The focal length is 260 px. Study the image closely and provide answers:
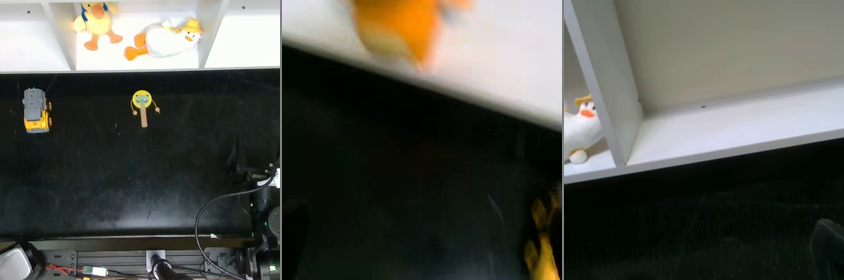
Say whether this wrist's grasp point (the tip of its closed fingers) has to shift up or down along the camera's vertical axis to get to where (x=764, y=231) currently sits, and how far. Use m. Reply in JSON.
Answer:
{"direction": "down", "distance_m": 0.077}

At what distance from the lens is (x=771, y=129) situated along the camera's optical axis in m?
0.343

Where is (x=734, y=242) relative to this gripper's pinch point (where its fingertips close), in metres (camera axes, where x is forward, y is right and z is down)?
(0.197, 0.040, 0.088)

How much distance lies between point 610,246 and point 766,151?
0.248 metres

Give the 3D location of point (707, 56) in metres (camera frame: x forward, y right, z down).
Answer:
(0.441, 0.006, -0.144)

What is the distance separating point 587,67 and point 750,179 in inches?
10.61

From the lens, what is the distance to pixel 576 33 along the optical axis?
0.794 feet

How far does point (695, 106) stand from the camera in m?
0.468

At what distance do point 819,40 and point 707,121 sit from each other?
0.247 m

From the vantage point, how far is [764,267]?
26.5cm

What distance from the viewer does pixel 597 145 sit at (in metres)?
0.363

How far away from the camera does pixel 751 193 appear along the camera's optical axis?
1.201 feet

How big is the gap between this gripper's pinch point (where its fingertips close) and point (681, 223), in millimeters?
249

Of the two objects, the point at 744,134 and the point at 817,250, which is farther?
the point at 744,134

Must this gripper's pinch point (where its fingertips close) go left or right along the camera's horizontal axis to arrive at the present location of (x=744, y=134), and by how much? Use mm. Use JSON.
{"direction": "right", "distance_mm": 59}

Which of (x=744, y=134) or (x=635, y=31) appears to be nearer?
(x=744, y=134)

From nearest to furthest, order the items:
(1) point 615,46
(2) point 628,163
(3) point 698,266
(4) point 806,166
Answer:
(3) point 698,266
(2) point 628,163
(1) point 615,46
(4) point 806,166

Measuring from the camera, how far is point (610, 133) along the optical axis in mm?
294

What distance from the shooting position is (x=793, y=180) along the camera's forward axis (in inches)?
14.87

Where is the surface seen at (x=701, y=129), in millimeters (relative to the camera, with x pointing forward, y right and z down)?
(376, -3, -15)

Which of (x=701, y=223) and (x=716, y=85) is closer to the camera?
(x=701, y=223)

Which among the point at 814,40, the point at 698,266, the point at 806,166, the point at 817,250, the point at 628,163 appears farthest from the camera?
the point at 814,40

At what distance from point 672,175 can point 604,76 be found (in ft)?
0.673

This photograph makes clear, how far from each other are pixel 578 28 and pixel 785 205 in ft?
1.030

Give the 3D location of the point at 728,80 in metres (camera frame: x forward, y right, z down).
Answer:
(0.466, 0.044, -0.108)

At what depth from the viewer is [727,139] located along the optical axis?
33.6cm
